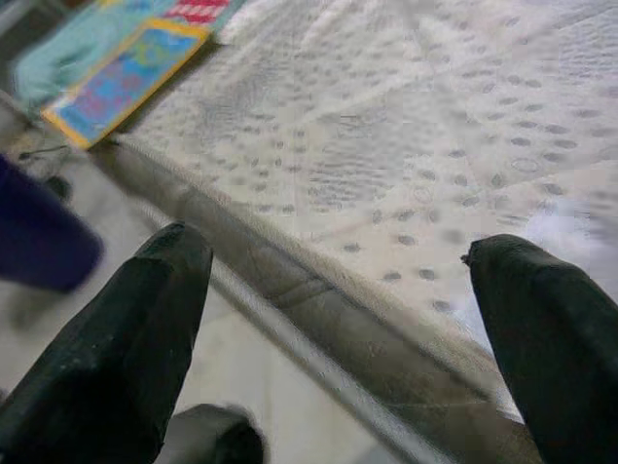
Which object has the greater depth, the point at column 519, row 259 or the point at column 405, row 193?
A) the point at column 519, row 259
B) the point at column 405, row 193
B

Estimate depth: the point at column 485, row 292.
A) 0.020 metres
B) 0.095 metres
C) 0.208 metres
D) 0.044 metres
B

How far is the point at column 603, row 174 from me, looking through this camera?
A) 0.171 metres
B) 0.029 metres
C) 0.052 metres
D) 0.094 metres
A

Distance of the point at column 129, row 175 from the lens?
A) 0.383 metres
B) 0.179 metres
A

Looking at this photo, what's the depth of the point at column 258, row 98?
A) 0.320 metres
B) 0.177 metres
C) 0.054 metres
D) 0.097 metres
A

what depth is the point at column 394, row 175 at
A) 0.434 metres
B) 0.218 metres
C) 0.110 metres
B

